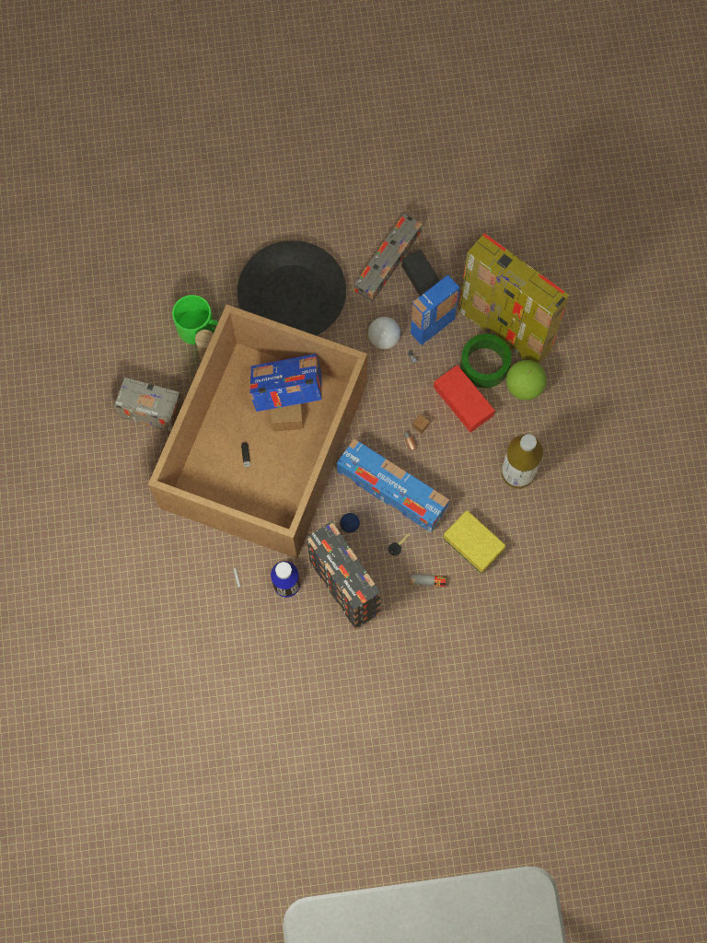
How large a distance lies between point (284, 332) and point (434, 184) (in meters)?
0.539

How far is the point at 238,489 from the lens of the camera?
303.7 centimetres

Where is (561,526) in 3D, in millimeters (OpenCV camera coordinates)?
(419, 111, 3013)

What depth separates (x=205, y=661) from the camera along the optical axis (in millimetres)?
2939

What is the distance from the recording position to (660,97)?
329.2cm

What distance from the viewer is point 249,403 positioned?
3.090 m

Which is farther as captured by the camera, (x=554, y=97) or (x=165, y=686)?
(x=554, y=97)

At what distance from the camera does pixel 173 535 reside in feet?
9.886

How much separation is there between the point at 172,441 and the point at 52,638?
46.4 centimetres

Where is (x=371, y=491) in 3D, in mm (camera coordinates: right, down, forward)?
(36, 40, 3012)

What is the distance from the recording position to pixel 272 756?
2885 millimetres

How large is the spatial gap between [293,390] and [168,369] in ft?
1.042

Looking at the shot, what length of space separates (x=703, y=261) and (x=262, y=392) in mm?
996

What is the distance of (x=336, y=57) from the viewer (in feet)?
10.917

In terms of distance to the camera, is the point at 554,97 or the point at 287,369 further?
the point at 554,97

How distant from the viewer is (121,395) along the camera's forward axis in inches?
118.88

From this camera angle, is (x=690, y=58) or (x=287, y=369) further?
(x=690, y=58)
